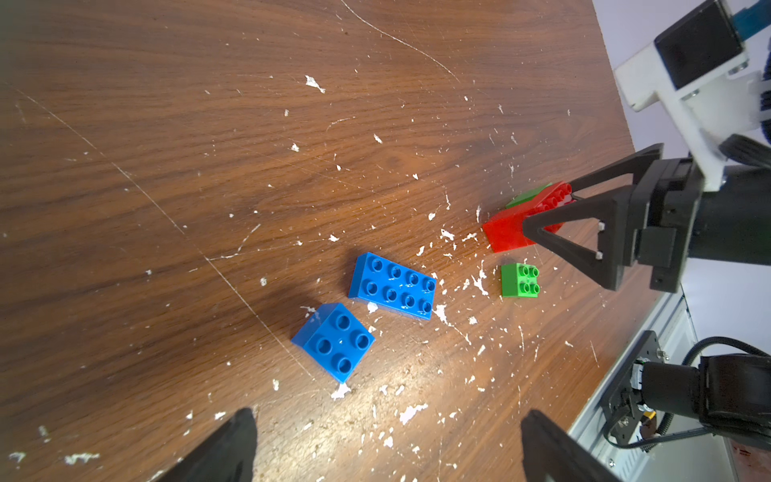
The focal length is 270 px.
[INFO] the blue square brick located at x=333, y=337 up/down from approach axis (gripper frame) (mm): down: 22
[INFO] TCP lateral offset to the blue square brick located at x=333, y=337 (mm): left: 29
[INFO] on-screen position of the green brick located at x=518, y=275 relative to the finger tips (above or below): above
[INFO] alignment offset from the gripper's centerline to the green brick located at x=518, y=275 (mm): right: 134; down: 56
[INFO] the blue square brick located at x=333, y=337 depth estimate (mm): 153
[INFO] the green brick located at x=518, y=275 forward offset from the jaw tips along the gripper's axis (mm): 172
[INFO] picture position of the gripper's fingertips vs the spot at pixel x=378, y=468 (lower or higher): higher
